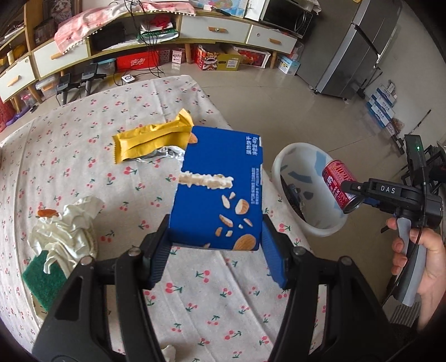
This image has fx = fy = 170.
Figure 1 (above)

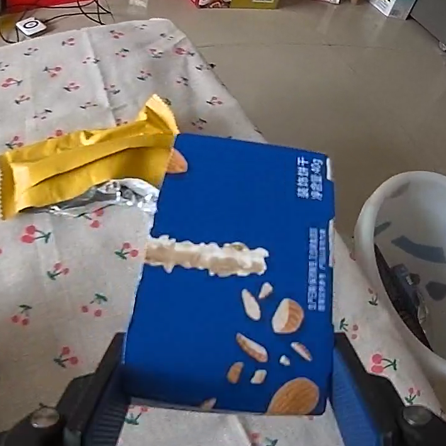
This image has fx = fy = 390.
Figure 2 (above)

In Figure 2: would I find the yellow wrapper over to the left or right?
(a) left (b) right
(a) left
